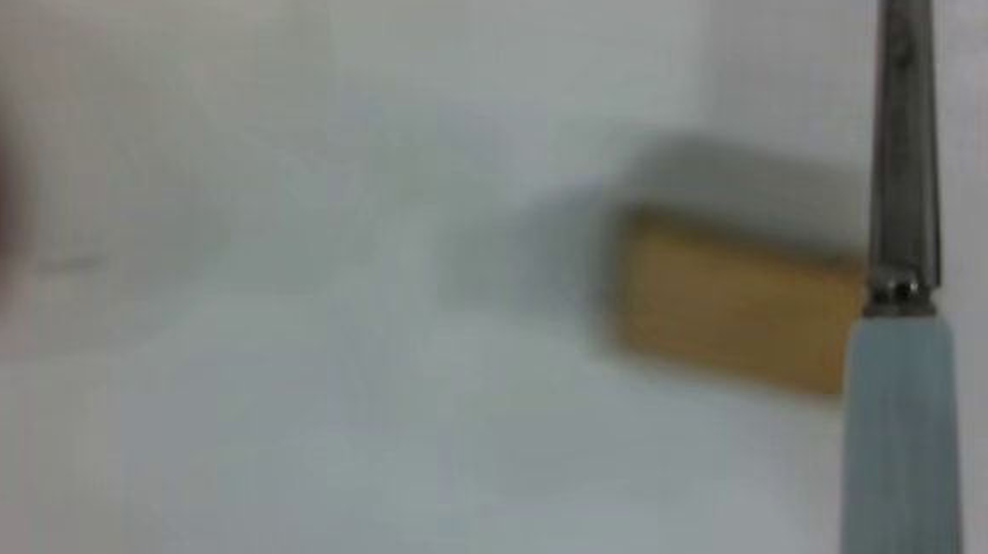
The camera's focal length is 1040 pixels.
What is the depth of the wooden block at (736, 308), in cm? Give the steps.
Actual size ≈ 3.0 cm
Opposite edges: (722, 372), (751, 243)
Size in the image = √((751 - 722)² + (372 - 243)²) = 132 px
Distance = focal length × actual size / size in the image = 1040 × 3.0 / 132 = 23.6 cm
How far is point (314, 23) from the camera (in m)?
0.248
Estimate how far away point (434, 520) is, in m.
0.301
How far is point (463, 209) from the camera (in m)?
0.262
